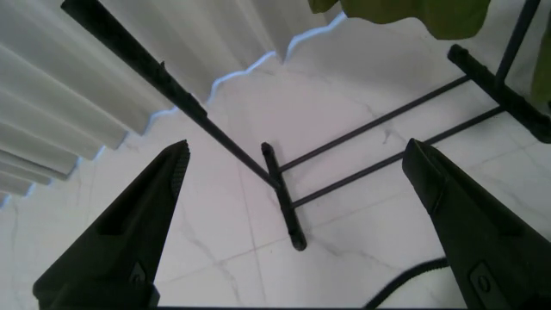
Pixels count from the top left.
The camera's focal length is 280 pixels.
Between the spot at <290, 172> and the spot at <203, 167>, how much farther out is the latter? around 180mm
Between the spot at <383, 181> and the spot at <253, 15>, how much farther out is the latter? around 257mm
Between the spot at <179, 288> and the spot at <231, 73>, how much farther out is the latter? around 377mm
